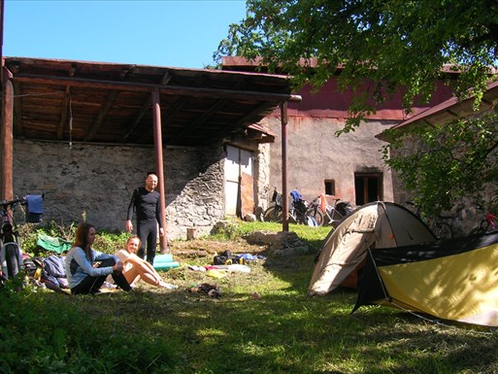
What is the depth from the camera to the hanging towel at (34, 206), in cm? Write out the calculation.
Edge pixels: (34, 194), (35, 223)
Actual span parallel to the image plane ~ 31.5 cm
Span in pixels = sqrt((35 - 34)**2 + (223 - 194)**2) = 29 px
Focal length ~ 510 px
Distance = focal length * actual span / span in pixels = 510 * 31.5 / 29 = 554.0 cm
